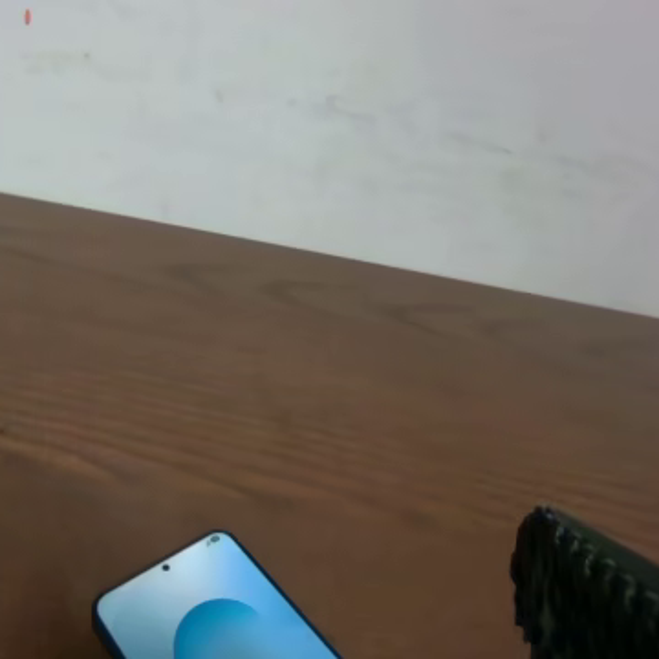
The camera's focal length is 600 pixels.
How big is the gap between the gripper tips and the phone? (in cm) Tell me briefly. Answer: About 18.0 centimeters.
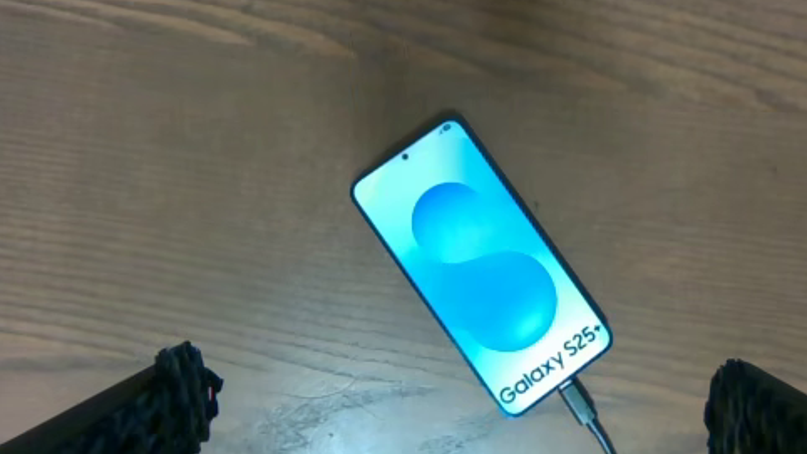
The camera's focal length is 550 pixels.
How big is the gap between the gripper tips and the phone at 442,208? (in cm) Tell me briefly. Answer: About 20.7 centimeters.
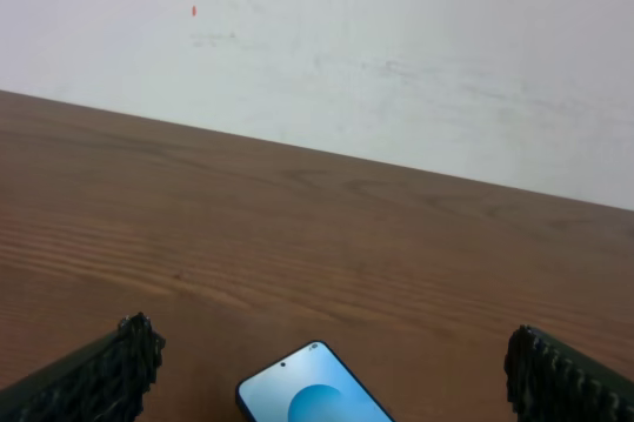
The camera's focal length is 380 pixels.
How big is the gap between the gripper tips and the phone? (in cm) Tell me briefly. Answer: About 18.1 centimeters.
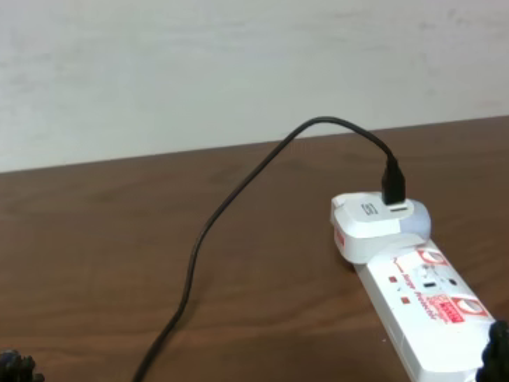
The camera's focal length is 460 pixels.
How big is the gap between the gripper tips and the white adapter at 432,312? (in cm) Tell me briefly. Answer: About 23.1 centimeters.
